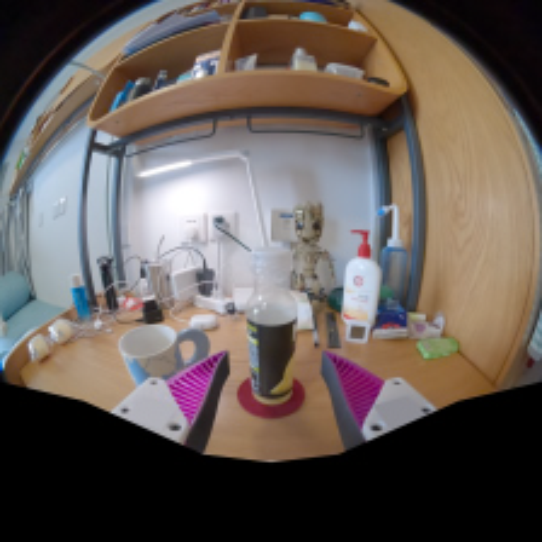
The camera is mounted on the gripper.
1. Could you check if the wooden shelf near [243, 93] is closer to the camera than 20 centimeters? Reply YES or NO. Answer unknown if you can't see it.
NO
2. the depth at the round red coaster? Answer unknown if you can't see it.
The depth of the round red coaster is 21.8 centimeters.
